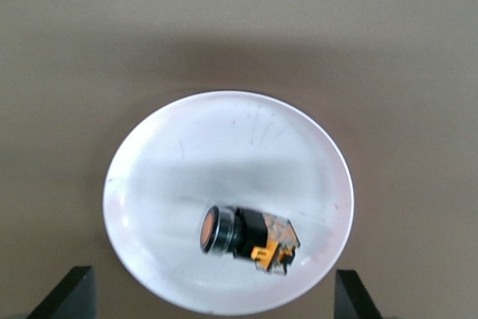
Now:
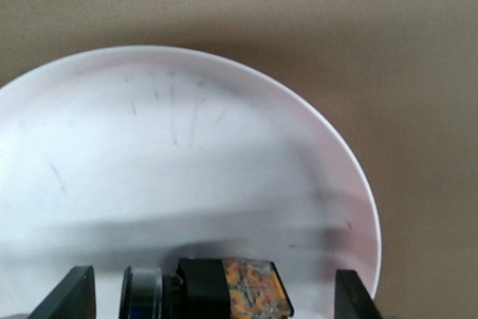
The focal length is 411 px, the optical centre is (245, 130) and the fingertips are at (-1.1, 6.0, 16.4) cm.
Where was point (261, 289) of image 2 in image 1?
[283, 231]
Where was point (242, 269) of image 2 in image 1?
[273, 220]
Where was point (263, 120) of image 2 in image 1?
[302, 140]
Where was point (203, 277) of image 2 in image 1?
[253, 219]
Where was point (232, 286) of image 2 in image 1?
[268, 226]
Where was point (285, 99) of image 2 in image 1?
[317, 133]
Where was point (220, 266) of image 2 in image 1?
[261, 216]
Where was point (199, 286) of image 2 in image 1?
[252, 223]
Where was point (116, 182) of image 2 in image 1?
[213, 158]
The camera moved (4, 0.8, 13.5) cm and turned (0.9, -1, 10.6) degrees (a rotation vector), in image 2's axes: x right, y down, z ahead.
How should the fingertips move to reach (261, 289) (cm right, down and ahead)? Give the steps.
Match in image 1: (283, 231)
Lens distortion: small
Without the rotation = (283, 231) rotated by (-0.9, 1, -10.6) degrees = (309, 229)
Shift in y = 229 - 289 = -60 px
Pixels from centre = 229 - 130 = 99 px
Depth = (focal length * move down - pixels from centre * move ahead) / shift = (411 * 0.8 - 99 * 13.5) / (-60) = (328.8 - 1336.5) / (-60) = -1007.7 / (-60) = 16.8 cm
Right of the camera = (x - centre x) * depth / focal length = (261 - 245) * 16.8 / 411 = 0.7 cm
Down from the camera = (y - centre y) * depth / focal length = (289 - 130) * 16.8 / 411 = 6.5 cm
From the fingertips = (right, down, depth) - fingertips = (0.7, 6.5, 16.8) - (-1.1, 6.0, 16.4) = (1.8, 0.5, 0.4) cm
Between the fingers? yes
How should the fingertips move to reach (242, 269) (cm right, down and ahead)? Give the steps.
Match in image 1: (273, 220)
Lens distortion: small
Without the rotation = (273, 220) rotated by (-0.9, 1, -10.6) degrees = (297, 220)
Shift in x = 297 - 242 = 55 px
Pixels from centre = 297 - 245 = 52 px
Depth = (focal length * move right - pixels from centre * move ahead) / shift = (411 * 4 - 52 * 13.5) / 55 = (1644 - 702) / 55 = 942 / 55 = 17.1 cm
Right of the camera = (x - centre x) * depth / focal length = (242 - 245) * 17.1 / 411 = -0.1 cm
Down from the camera = (y - centre y) * depth / focal length = (269 - 130) * 17.1 / 411 = 5.8 cm
From the fingertips = (right, down, depth) - fingertips = (-0.1, 5.8, 17.1) - (-1.1, 6.0, 16.4) = (1.0, -0.2, 0.7) cm
Between the fingers? maybe
